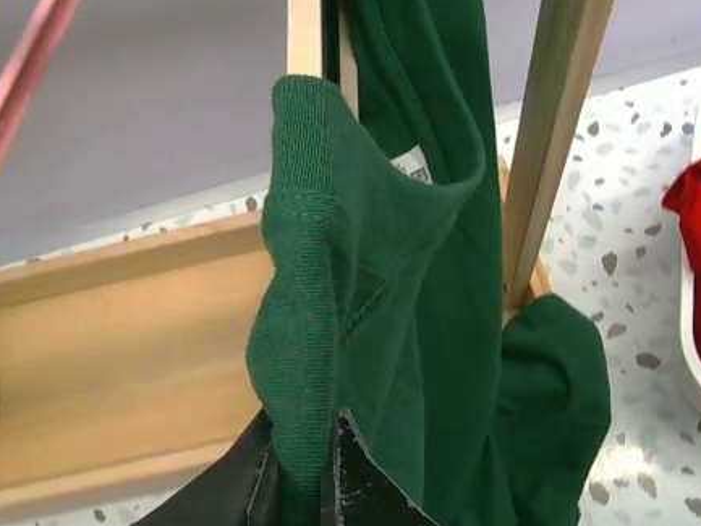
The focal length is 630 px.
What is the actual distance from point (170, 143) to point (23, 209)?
7.24 inches

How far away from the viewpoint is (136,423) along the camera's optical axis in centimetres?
58.2

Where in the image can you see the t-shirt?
(374, 290)

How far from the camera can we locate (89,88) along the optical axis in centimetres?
58.6

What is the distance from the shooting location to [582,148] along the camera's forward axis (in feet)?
2.238

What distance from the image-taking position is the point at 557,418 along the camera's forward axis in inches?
19.89

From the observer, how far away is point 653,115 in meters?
0.693

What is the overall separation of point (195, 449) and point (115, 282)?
20.4 cm

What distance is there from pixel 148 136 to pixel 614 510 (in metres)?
0.560

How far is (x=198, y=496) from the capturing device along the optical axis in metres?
0.087

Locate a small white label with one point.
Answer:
(408, 165)

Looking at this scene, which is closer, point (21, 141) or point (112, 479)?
point (112, 479)

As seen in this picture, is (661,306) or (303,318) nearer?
(303,318)

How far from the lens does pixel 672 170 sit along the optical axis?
25.89 inches

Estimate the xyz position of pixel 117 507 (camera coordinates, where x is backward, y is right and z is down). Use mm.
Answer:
(-551, -211, 221)

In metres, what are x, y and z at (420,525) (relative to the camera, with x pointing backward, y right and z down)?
(-0.080, 0.009, 0.034)

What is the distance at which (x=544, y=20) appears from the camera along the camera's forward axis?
0.353 m

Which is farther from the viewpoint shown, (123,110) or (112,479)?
(123,110)

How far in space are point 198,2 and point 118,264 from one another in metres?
0.260
